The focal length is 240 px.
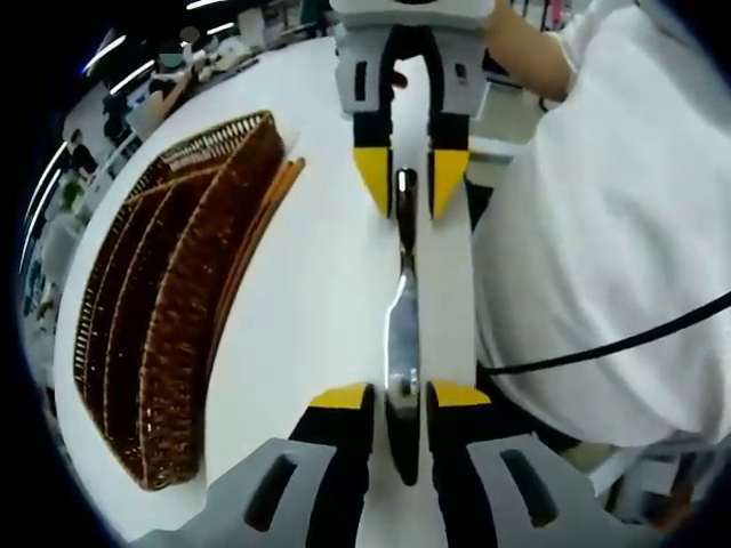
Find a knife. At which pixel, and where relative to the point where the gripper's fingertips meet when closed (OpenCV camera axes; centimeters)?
(401,332), offset (1.1, -2.1, 0.9)

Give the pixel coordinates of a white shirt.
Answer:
[617,263]

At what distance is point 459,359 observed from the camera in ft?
0.419

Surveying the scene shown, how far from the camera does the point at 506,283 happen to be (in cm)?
15.8

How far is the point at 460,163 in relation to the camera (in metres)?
0.124

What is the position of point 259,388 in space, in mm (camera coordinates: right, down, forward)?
(-76, 65, 120)

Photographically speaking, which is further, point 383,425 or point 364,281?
point 364,281

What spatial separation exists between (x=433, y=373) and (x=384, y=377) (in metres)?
0.027

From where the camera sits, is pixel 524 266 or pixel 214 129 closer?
pixel 524 266

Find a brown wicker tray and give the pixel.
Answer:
[171, 332]

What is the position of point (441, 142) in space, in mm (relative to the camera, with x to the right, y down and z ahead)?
(32, -79, 119)

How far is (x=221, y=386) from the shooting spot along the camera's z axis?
119 millimetres

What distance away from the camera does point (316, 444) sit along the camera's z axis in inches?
2.43

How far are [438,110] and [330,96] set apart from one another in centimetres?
28.4

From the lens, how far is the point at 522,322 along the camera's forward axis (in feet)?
0.475

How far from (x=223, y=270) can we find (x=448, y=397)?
0.170 m

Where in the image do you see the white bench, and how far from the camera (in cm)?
(308, 287), 14.9 cm

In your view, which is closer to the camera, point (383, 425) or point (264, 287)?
point (383, 425)

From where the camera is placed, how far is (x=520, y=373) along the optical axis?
15.6 cm

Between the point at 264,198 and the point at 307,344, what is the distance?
0.135 m

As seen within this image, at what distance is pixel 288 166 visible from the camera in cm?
19.9
